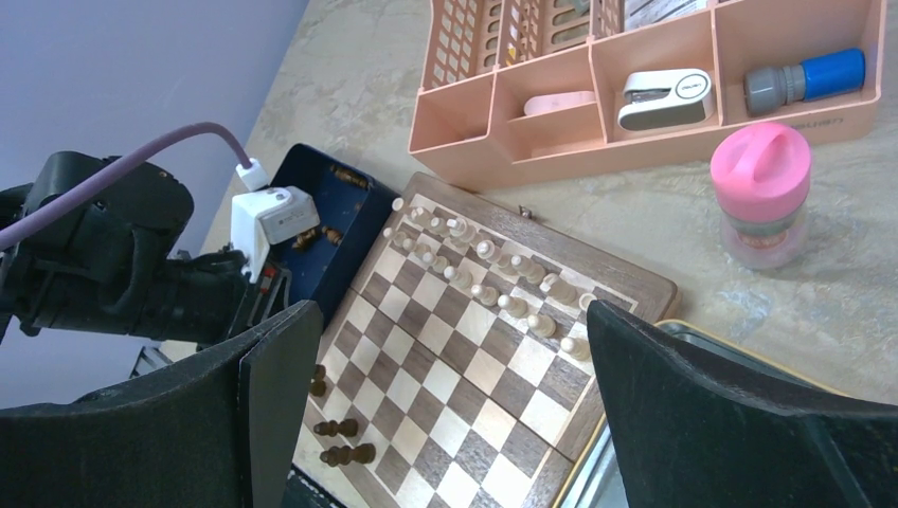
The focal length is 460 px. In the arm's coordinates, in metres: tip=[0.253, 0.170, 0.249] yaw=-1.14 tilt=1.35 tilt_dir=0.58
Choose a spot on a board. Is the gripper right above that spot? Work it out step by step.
Board: at (472, 402)
Where the gripper would land: (629, 385)
Gap right in the picture ≈ -0.125 m
Gap up in the picture ≈ -0.003 m
Picture right, in the arm's axes = (cos(yaw), sin(yaw)) = (cos(-1.14), sin(-1.14)) = (0.418, -0.909)
Picture up, in the arm's axes = (-sin(yaw), cos(yaw)) = (0.909, 0.418)
Move = gap right × picture right + gap up × picture up = -0.125 × (0.418, -0.909) + (-0.003) × (0.909, 0.418) = (-0.055, 0.112) m
Goal = tip + move = (0.253, 0.170) + (-0.055, 0.112) = (0.198, 0.282) m
Length of the move = √((-0.055)² + 0.112²) = 0.125 m
Lined up (within 0.02 m)? 0.125 ≥ 0.02, so no
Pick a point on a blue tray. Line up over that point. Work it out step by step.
Blue tray: at (331, 267)
Where the gripper would land: (629, 385)
Gap right in the picture ≈ -0.268 m
Gap up in the picture ≈ 0.136 m
Picture right, in the arm's axes = (cos(yaw), sin(yaw)) = (cos(-1.14), sin(-1.14)) = (0.418, -0.909)
Picture up, in the arm's axes = (-sin(yaw), cos(yaw)) = (0.909, 0.418)
Move = gap right × picture right + gap up × picture up = -0.268 × (0.418, -0.909) + 0.136 × (0.909, 0.418) = (0.012, 0.300) m
Goal = tip + move = (0.253, 0.170) + (0.012, 0.300) = (0.265, 0.470) m
Length of the move = √(0.012² + 0.300²) = 0.300 m
Already lined up (within 0.02 m)? 0.300 ≥ 0.02, so no
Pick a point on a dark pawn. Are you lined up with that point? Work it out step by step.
Dark pawn: at (328, 428)
Where the gripper would land: (629, 385)
Gap right in the picture ≈ -0.256 m
Gap up in the picture ≈ -0.020 m
Picture right, in the arm's axes = (cos(yaw), sin(yaw)) = (cos(-1.14), sin(-1.14)) = (0.418, -0.909)
Picture up, in the arm's axes = (-sin(yaw), cos(yaw)) = (0.909, 0.418)
Move = gap right × picture right + gap up × picture up = -0.256 × (0.418, -0.909) + (-0.020) × (0.909, 0.418) = (-0.125, 0.224) m
Goal = tip + move = (0.253, 0.170) + (-0.125, 0.224) = (0.128, 0.394) m
Length of the move = √((-0.125)² + 0.224²) = 0.257 m
Lined up (within 0.02 m)? 0.257 ≥ 0.02, so no
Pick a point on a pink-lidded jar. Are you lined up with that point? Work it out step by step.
Pink-lidded jar: at (761, 158)
Where the gripper would land: (629, 385)
Gap right in the picture ≈ 0.101 m
Gap up in the picture ≈ 0.081 m
Picture right, in the arm's axes = (cos(yaw), sin(yaw)) = (cos(-1.14), sin(-1.14)) = (0.418, -0.909)
Picture up, in the arm's axes = (-sin(yaw), cos(yaw)) = (0.909, 0.418)
Move = gap right × picture right + gap up × picture up = 0.101 × (0.418, -0.909) + 0.081 × (0.909, 0.418) = (0.116, -0.058) m
Goal = tip + move = (0.253, 0.170) + (0.116, -0.058) = (0.369, 0.112) m
Length of the move = √(0.116² + (-0.058)²) = 0.130 m
Lined up (within 0.02 m)? 0.130 ≥ 0.02, so no
